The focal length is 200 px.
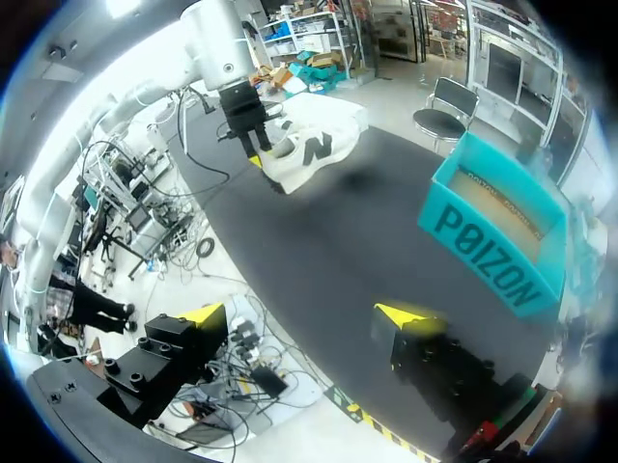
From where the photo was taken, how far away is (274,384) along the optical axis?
85.8cm

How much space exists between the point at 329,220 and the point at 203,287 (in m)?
1.315

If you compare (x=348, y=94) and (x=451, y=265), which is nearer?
(x=451, y=265)

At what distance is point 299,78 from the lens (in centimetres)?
253.3

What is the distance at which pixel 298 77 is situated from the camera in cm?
252.4

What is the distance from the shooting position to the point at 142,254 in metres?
1.648

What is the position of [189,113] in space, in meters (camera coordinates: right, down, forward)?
(-1.183, -1.272, 1.633)

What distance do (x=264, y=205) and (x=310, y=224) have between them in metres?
0.168

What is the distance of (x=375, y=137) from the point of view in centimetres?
65.8

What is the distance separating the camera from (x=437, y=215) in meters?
0.371

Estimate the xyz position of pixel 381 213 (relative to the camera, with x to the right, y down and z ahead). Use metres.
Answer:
(0.205, -0.052, 0.496)

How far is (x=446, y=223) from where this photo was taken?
1.175 feet

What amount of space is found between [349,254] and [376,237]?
78mm

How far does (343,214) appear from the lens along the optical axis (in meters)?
0.525

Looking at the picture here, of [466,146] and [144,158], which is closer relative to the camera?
[466,146]

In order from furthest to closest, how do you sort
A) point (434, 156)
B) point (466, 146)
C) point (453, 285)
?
1. point (434, 156)
2. point (466, 146)
3. point (453, 285)

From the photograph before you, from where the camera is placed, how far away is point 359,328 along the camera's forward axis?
0.376 metres

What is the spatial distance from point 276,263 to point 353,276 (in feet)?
0.627

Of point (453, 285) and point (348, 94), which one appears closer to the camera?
point (453, 285)

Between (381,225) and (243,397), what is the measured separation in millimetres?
1052

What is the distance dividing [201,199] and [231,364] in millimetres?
902

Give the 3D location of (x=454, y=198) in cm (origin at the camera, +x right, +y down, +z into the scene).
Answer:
(28.7, -6.8, 30.2)

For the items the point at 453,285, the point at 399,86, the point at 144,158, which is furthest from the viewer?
the point at 144,158
